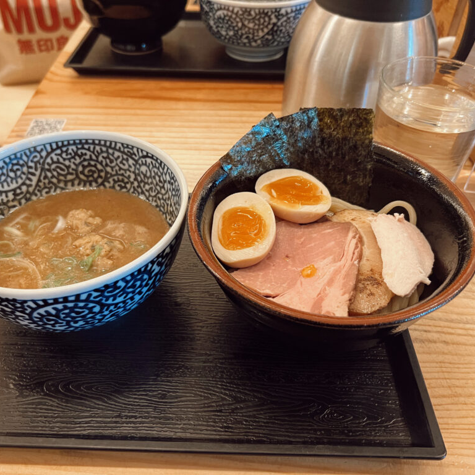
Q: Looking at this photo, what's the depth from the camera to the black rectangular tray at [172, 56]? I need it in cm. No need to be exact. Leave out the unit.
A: 77
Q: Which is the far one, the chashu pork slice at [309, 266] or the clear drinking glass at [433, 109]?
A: clear drinking glass
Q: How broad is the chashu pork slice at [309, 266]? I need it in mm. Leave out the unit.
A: 85
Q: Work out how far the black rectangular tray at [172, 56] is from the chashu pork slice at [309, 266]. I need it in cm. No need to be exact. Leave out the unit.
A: 43
